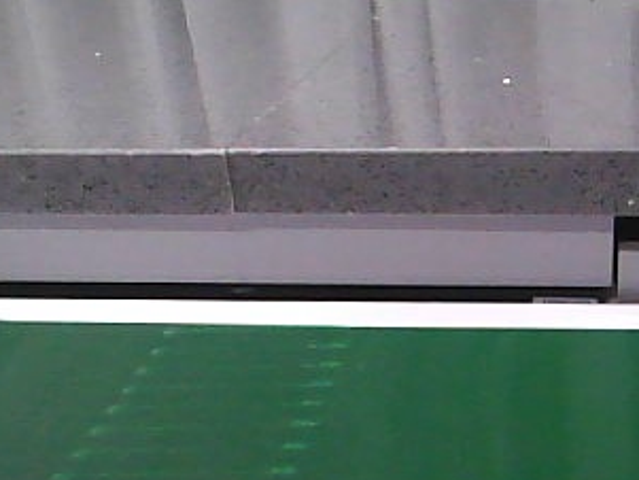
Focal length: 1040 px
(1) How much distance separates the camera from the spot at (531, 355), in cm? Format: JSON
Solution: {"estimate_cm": 39.9}
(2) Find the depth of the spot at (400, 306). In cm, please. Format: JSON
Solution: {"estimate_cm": 62.2}
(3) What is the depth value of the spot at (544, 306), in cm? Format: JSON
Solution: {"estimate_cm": 60.1}
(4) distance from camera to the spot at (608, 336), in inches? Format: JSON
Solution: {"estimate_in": 16.0}
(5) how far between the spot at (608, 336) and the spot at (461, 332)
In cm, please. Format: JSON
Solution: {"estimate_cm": 6.0}
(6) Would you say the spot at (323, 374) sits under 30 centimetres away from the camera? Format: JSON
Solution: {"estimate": false}
